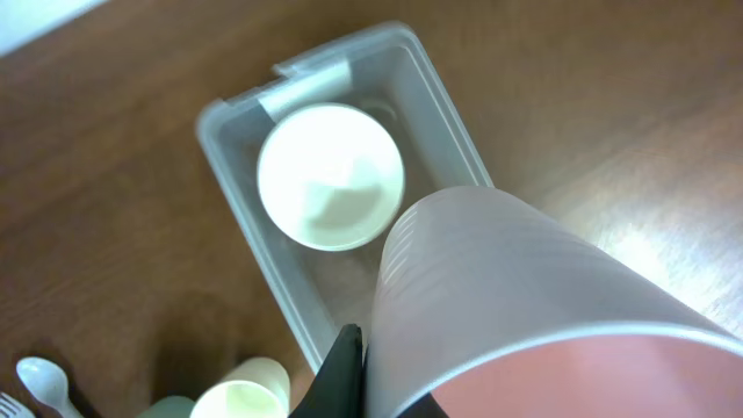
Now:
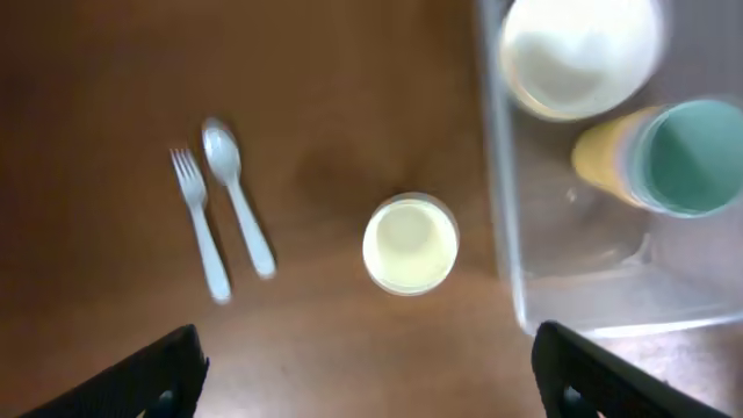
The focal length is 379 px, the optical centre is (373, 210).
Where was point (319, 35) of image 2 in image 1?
[113, 227]
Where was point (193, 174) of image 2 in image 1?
[16, 412]
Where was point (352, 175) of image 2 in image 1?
[190, 350]
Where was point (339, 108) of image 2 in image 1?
[155, 290]
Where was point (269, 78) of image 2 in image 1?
[75, 284]
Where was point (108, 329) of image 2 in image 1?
out of view
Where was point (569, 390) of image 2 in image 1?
on the gripper
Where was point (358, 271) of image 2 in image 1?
out of view
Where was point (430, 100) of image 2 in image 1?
[241, 252]
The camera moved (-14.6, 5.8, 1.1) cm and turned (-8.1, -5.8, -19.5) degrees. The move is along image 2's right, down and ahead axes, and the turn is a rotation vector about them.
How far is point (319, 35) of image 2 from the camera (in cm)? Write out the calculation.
Match in image 1: (113, 227)
Lens distortion: small
Corrected for the turn = (113, 227) rotated by (8.1, 5.8, 19.5) degrees = (179, 97)
Parallax in x = 179 − 319 = -140 px
Pixels from centre = 179 − 373 = -194 px
Depth = (focal length × move right − pixels from centre × move ahead) / parallax = (379 × (-14.6) − (-194) × 1.1) / (-140) = (-5533.4 − (-213.4)) / (-140) = -5320 / (-140) = 38.0 cm
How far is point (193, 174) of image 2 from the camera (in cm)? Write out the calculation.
Match in image 1: (16, 412)
Lens distortion: small
Corrected for the turn = (16, 412) rotated by (8.1, 5.8, 19.5) degrees = (62, 229)
Parallax in x = 62 − 193 = -131 px
Pixels from centre = 62 − 373 = -311 px
Depth = (focal length × move right − pixels from centre × move ahead) / parallax = (379 × (-14.6) − (-311) × 1.1) / (-131) = (-5533.4 − (-342.1)) / (-131) = -5191.3 / (-131) = 39.6 cm
